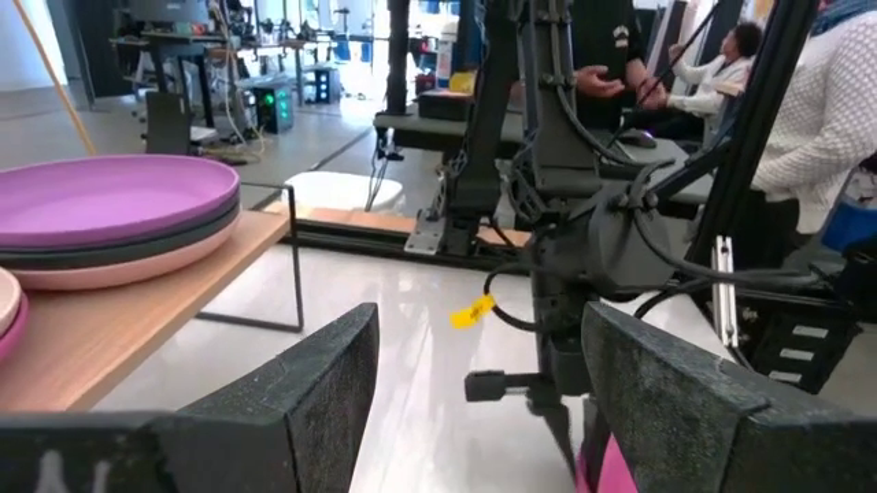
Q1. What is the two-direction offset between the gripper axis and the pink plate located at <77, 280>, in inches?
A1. 9.8 inches left; 2.4 inches down.

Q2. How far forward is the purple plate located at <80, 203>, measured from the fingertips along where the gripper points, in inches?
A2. ~10.4 inches.

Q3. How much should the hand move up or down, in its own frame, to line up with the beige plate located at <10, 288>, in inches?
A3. 1.9 inches down.

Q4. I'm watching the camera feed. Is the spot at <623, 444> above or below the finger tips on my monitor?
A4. Below.

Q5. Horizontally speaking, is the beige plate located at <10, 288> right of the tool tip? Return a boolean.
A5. False

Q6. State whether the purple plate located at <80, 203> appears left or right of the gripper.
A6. Left.

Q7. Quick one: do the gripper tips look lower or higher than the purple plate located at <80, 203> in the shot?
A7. Lower.

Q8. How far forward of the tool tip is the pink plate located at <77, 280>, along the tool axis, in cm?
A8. ~16.5 centimeters.

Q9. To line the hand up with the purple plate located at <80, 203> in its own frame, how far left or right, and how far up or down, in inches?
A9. 12.4 inches left; 1.3 inches down.

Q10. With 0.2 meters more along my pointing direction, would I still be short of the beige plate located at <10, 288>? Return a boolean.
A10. False

